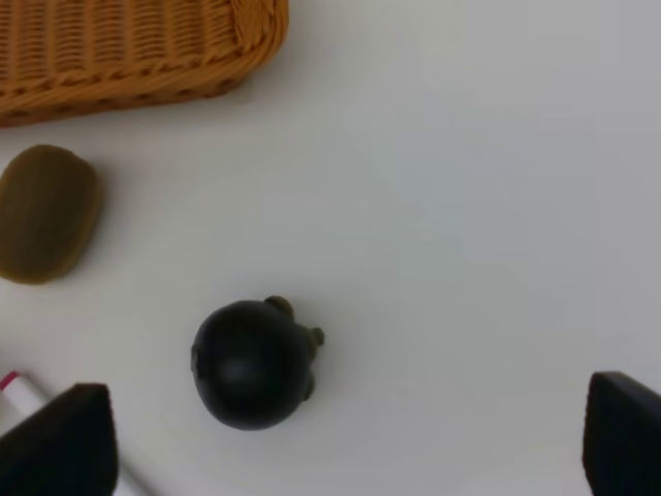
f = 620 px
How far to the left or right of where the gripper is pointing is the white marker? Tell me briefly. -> From here, 16.9 cm to the left.
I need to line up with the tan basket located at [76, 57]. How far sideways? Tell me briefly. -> That's 16.3 cm to the left.
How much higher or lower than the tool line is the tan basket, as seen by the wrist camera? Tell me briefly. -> Around 3.6 cm up, I think.
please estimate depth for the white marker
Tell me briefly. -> About 33.5 cm.
